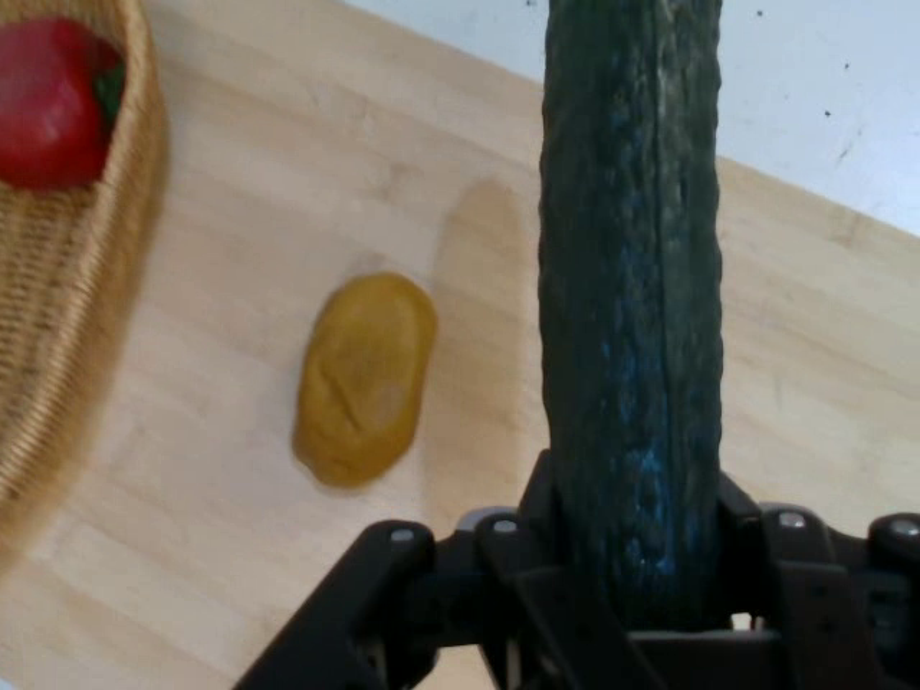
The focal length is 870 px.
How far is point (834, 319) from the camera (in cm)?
38.5
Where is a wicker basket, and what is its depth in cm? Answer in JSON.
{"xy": [46, 288], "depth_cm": 40.1}
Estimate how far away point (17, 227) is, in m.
0.411
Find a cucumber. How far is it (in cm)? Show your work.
Position in the image: (630, 259)
Endpoints: (541, 315), (720, 314)
Span in pixels = √((720 - 541)² + (315 - 314)²) = 179 px
Real span ≈ 3.1 cm
Depth = focal length × real span / span in pixels = 870 × 3.1 / 179 = 15.1 cm
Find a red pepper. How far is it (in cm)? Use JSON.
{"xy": [62, 75], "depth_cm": 36.0}
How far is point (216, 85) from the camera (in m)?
0.444
